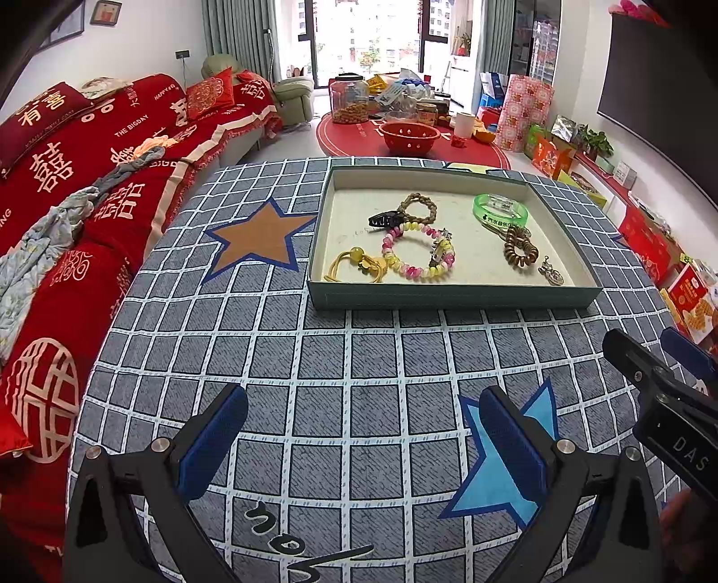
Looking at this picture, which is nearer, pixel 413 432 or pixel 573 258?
pixel 413 432

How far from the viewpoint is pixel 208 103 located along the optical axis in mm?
1333

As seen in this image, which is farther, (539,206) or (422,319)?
(539,206)

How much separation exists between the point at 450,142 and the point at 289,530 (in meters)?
1.06

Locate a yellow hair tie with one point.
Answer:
(354, 267)

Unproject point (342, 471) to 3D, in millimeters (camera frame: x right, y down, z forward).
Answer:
(-13, 104, 153)

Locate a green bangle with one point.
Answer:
[500,211]

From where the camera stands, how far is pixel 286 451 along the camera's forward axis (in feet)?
0.53

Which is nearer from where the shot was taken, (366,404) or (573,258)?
(366,404)

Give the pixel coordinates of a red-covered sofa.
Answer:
(68, 180)

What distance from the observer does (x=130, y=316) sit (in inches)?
8.93

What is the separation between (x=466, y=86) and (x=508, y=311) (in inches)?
146.80

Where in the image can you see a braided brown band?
(418, 206)

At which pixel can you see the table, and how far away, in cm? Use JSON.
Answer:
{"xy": [224, 341], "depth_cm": 21.2}

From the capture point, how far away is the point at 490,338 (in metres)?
0.21

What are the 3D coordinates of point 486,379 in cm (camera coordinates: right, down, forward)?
(9.4, 5.5, 19.0)

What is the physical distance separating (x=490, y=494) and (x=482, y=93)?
3.53 metres

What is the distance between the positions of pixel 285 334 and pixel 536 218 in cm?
35.4

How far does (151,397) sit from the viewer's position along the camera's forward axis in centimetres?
17.7

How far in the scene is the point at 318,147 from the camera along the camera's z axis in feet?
5.98

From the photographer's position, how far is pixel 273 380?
19.3cm

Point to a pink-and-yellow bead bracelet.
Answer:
[418, 252]

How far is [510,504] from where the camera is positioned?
0.13 meters
